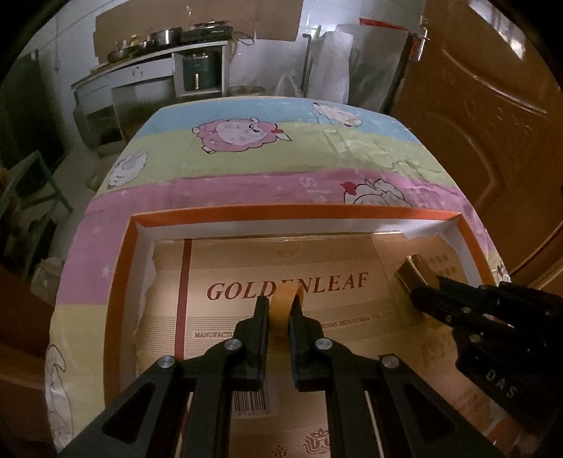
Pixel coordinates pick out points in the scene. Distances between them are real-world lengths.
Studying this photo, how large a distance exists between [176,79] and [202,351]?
62.23 inches

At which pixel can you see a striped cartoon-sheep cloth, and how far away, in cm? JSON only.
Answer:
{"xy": [282, 148], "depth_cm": 24.0}

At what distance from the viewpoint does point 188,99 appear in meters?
1.143

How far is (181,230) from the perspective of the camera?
0.475ft

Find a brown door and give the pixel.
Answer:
[493,123]

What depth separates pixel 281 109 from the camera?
315 mm

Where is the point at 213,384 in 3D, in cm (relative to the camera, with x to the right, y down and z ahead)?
(-2.1, 4.3, 5.6)

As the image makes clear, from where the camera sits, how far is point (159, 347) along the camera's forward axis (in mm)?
106

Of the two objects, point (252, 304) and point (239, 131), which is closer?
point (252, 304)

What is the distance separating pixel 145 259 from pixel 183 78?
60.95 inches

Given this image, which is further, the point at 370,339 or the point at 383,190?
the point at 383,190

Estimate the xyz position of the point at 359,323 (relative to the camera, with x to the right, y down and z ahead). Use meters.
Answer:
(0.053, 0.050, 0.129)

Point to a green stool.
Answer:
[51,180]

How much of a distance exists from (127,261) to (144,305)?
32 millimetres

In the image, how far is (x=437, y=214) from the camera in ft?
0.534

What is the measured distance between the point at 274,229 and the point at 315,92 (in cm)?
129.0

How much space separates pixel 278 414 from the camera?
0.307ft

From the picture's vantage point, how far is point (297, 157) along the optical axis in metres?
0.232

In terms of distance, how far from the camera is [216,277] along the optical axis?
0.139 meters

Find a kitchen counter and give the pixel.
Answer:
(158, 60)

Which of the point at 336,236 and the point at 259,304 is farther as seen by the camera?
the point at 336,236

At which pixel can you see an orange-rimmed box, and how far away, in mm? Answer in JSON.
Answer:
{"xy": [299, 212], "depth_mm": 147}

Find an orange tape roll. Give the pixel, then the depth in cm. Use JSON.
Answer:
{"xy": [283, 305], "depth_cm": 10.6}
